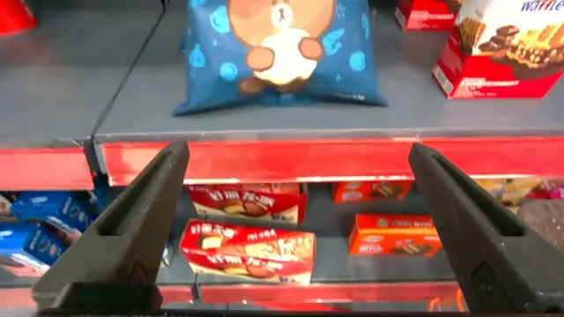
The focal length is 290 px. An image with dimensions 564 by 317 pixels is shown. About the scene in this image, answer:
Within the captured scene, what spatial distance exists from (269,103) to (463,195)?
0.696 feet

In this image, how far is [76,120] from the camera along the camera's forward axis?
0.909 feet

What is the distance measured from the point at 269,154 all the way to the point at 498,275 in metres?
0.21

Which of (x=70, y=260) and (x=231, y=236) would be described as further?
(x=231, y=236)

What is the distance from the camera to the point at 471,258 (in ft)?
0.27

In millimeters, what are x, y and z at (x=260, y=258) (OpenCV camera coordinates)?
(-36, 174, 498)

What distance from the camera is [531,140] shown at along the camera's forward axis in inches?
10.45

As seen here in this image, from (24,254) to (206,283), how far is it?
0.32 metres

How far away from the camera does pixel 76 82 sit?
0.32 meters

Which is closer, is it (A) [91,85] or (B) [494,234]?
(B) [494,234]

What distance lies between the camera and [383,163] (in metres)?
0.28

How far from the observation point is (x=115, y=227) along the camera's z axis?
79 millimetres

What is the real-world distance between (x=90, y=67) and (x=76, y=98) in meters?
0.06

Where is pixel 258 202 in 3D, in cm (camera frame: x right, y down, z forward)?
(-4.7, 9.3, 60.6)

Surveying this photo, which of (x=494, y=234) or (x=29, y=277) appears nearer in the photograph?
(x=494, y=234)

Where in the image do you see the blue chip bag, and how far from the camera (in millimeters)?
(278,53), 232 millimeters

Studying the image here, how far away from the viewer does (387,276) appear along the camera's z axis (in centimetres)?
57.2

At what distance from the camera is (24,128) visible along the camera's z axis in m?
0.27
